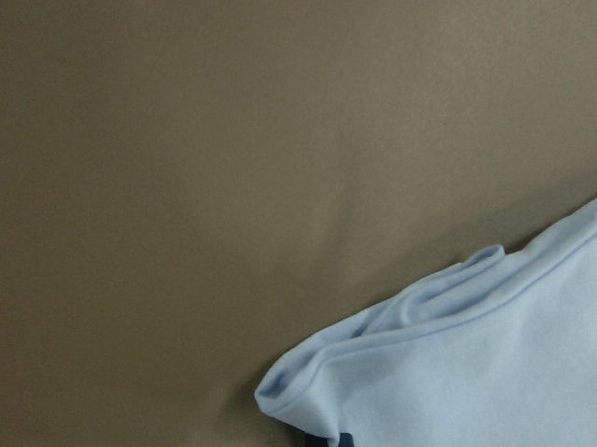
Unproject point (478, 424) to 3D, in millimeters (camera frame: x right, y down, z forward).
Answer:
(74, 82, 179)

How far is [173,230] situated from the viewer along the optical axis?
0.490 ft

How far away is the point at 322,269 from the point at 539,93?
0.128 meters

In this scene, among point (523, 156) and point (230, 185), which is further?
point (523, 156)

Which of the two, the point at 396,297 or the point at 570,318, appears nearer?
the point at 396,297

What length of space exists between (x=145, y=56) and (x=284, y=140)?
0.180ft

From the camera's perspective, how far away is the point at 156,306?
0.485 feet

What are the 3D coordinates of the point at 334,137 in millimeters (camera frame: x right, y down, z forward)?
(14, -34, 166)

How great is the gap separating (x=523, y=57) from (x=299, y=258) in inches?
5.31

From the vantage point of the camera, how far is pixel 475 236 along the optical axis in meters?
0.184

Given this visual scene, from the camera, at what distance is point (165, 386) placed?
149 mm

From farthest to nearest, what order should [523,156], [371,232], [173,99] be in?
[523,156]
[371,232]
[173,99]

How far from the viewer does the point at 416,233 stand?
0.575 feet

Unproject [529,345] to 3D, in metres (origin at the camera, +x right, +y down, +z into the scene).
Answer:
(0.099, 0.052, 0.187)

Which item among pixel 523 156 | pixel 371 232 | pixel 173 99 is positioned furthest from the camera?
pixel 523 156

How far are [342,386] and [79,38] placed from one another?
151 millimetres

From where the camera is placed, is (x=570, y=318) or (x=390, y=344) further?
(x=570, y=318)

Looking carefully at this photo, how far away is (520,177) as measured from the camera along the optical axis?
19.0 centimetres

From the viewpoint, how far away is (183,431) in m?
0.151

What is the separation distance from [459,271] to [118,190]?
0.443ft

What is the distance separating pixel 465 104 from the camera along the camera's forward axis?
18.2cm

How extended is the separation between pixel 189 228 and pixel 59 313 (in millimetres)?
49

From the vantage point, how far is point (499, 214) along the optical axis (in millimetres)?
187
